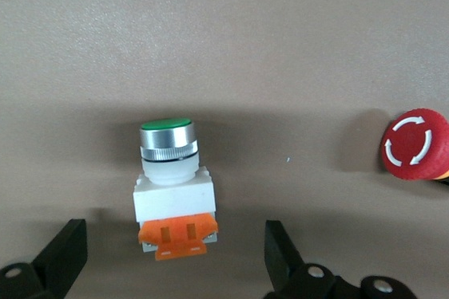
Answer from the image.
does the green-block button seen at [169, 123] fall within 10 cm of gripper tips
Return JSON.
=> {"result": true}
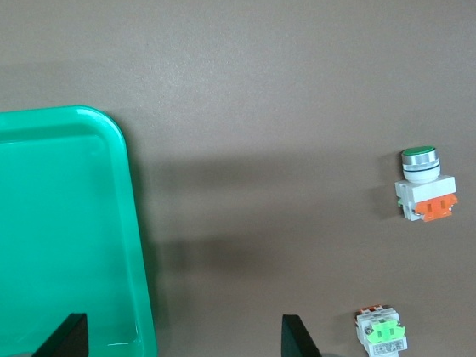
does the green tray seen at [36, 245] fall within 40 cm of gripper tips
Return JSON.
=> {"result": true}
